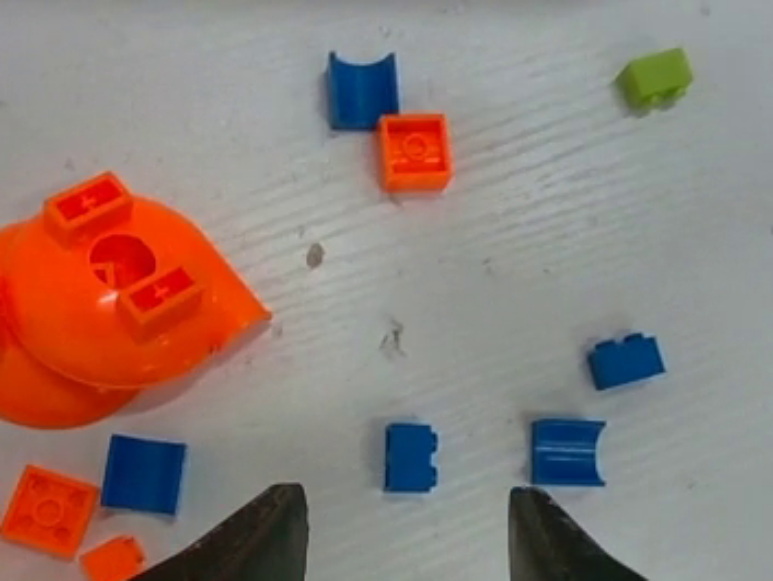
If you rotated the image a full 360 degrees, which side of the lime green lego seen at (658, 80) would the blue brick seen at (143, 481) be on, right or left?
(A) right (B) left
Answer: B
If something struck the lime green lego seen at (658, 80) on its right as seen in the photo, would the lime green lego seen at (658, 80) move toward the middle or the edge of the frame?
(A) the middle (B) the edge
Answer: A
Of the right or left border of the picture, which does the small orange lego seen at (49, 509) sit away from?
(A) right (B) left
Answer: A
